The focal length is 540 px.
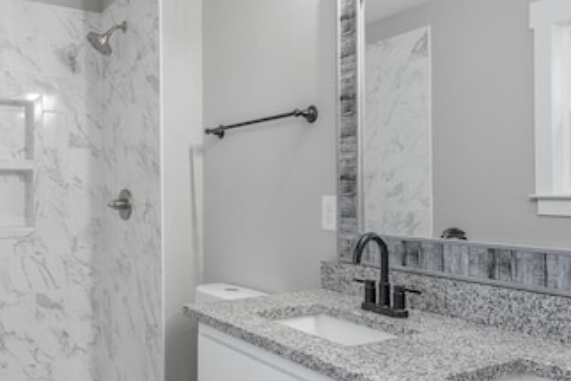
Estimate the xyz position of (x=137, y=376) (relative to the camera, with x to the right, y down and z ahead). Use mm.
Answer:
(-749, 939, 2627)

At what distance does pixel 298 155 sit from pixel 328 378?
1069mm

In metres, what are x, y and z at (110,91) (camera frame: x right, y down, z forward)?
(-0.99, -0.56, 2.97)

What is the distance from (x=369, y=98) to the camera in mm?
1783

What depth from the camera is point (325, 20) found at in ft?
6.40

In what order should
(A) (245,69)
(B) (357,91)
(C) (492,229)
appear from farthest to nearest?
1. (A) (245,69)
2. (B) (357,91)
3. (C) (492,229)

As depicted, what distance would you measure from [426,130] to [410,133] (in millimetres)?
54

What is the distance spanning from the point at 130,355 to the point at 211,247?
2.55 feet

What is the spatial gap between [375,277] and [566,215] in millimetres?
598

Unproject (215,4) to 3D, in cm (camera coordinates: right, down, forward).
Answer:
(-33, -85, 250)

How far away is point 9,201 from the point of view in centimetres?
283

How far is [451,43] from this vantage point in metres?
1.57

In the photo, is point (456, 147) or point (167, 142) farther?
point (167, 142)

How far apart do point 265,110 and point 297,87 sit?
0.20 metres

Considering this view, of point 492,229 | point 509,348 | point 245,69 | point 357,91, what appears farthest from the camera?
point 245,69

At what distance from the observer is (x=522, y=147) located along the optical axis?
1418 mm

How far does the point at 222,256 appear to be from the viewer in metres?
2.44

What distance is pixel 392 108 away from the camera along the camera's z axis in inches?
67.7

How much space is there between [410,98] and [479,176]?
0.32 metres

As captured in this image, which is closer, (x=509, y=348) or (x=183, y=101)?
(x=509, y=348)

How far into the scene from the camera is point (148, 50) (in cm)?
258

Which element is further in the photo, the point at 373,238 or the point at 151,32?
the point at 151,32

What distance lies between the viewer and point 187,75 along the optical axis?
8.33 ft
